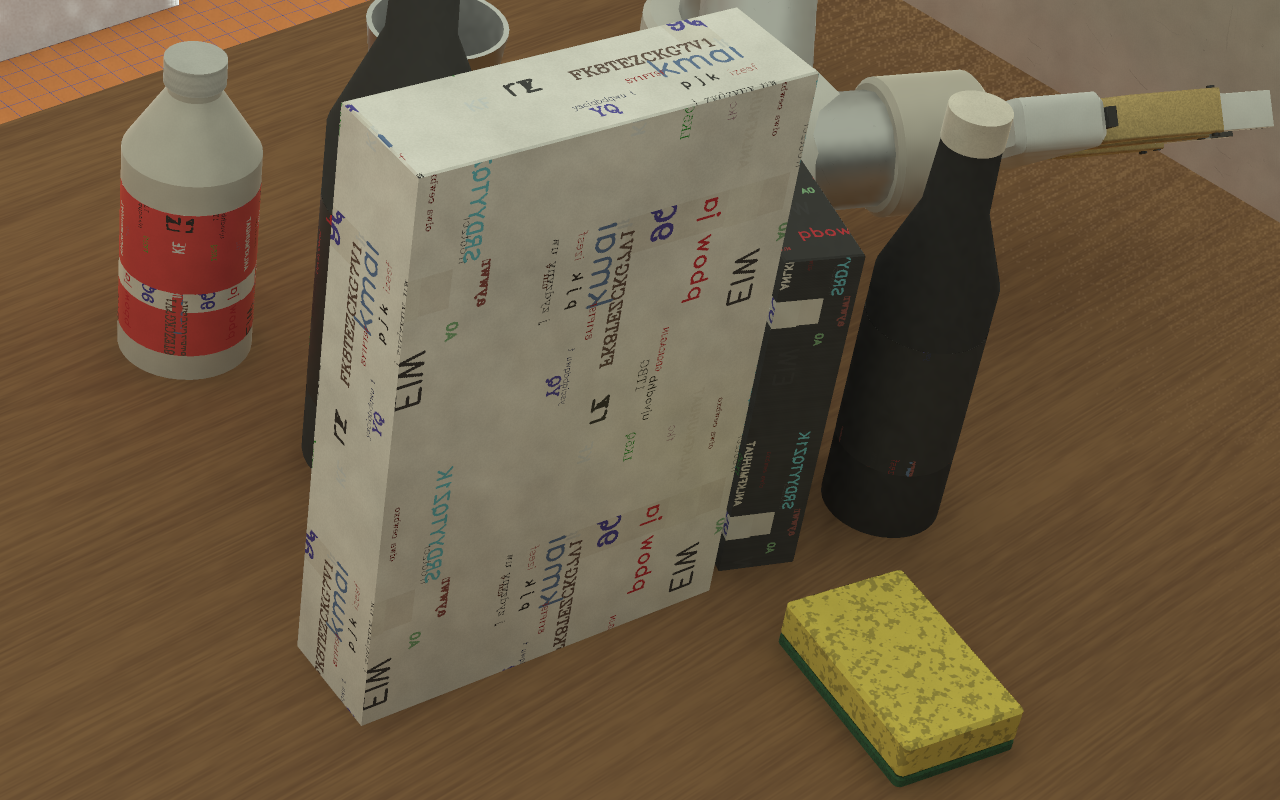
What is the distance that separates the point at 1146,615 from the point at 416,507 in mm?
396

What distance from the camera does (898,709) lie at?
113.8 centimetres

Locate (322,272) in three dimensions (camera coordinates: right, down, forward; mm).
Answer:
(-146, -59, 1182)

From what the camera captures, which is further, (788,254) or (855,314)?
(855,314)

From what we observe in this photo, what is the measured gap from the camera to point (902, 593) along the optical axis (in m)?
1.199

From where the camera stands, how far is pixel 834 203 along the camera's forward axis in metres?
1.337

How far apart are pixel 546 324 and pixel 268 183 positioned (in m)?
0.444

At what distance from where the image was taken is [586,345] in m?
1.058

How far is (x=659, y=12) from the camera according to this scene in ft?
5.176

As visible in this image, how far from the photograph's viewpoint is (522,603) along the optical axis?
1.137 metres

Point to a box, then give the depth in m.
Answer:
(540, 349), 1.042 m

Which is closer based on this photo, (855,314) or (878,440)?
(878,440)

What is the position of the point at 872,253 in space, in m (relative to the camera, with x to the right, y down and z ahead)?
(0.132, -0.083, 1.466)

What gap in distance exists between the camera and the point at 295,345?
132.4 cm

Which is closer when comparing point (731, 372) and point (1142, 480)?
point (731, 372)

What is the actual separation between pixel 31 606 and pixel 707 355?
1.060 ft

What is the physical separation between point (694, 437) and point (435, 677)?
0.510ft

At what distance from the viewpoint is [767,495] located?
1.210 m
